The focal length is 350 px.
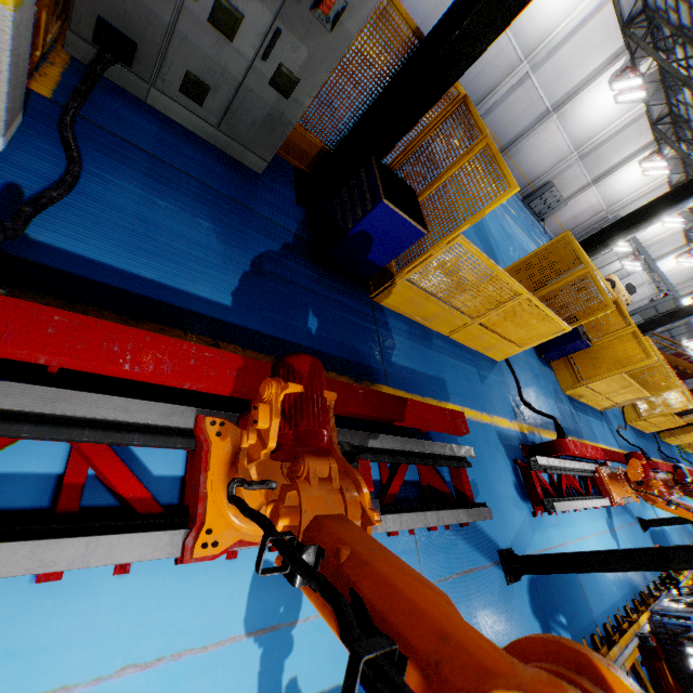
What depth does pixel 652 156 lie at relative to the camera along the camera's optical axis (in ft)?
80.9

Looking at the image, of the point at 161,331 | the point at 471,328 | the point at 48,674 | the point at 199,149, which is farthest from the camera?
the point at 471,328

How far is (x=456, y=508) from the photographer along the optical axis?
3.82 meters

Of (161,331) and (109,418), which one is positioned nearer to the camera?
(109,418)

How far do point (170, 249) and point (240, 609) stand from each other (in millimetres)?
2849

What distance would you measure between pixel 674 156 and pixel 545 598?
33.7 m

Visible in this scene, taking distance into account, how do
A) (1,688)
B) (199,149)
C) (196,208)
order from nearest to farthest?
(1,688) < (196,208) < (199,149)

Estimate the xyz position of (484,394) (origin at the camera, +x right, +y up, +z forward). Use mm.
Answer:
(2503, -873, 6281)

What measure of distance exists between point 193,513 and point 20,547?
2.37 ft

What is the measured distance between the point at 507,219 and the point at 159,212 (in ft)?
59.1

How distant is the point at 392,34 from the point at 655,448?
71.1 feet

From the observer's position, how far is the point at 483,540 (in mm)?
4332

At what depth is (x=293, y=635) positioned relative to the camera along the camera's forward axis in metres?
2.40

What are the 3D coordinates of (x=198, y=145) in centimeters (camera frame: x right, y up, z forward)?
(-170, 230, 397)

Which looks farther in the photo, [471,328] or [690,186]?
[690,186]

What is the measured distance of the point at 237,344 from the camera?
10.3 feet

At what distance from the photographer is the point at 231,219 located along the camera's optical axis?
380 cm

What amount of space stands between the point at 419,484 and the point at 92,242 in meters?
3.90

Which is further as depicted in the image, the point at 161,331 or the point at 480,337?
the point at 480,337

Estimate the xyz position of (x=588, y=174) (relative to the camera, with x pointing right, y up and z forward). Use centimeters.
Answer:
(1774, 1258, 2541)

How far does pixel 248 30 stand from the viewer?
3.27 metres

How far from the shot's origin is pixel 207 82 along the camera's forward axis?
3.59 meters

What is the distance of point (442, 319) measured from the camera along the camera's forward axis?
5828 millimetres
